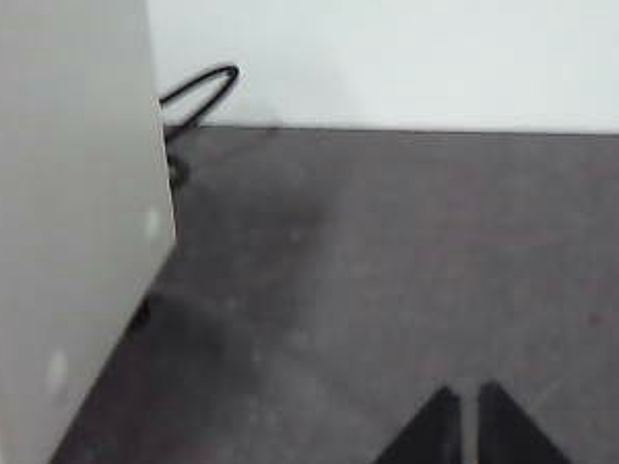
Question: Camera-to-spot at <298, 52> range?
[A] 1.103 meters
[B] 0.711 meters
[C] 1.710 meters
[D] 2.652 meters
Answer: B

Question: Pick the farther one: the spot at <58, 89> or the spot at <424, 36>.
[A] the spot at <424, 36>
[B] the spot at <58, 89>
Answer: A

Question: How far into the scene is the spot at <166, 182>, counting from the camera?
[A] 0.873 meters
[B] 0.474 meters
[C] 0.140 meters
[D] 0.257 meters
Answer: B

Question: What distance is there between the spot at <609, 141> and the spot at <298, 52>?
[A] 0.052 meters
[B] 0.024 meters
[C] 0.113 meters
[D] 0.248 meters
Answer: D

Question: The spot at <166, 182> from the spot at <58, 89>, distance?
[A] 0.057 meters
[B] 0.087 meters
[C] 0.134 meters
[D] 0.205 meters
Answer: C

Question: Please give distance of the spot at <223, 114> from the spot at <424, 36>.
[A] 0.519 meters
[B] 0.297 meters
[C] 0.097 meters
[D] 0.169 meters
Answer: D

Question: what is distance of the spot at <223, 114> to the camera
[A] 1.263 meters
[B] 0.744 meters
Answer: B

